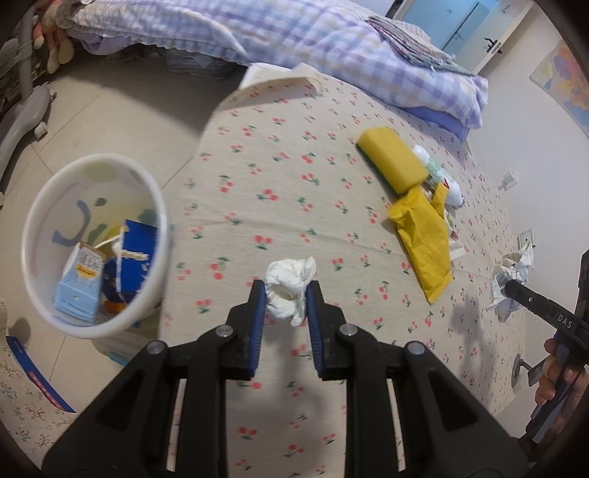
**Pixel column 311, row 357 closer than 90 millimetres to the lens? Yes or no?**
no

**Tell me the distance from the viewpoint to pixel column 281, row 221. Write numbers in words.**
one hundred ninety-six millimetres

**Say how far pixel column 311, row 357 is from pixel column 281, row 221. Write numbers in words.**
one hundred sixteen millimetres

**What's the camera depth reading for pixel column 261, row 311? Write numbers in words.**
ninety-two millimetres

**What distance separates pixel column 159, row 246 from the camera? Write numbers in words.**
one hundred seventy millimetres

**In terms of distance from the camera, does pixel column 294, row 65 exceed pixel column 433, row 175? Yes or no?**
yes

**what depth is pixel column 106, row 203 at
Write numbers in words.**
two hundred forty millimetres

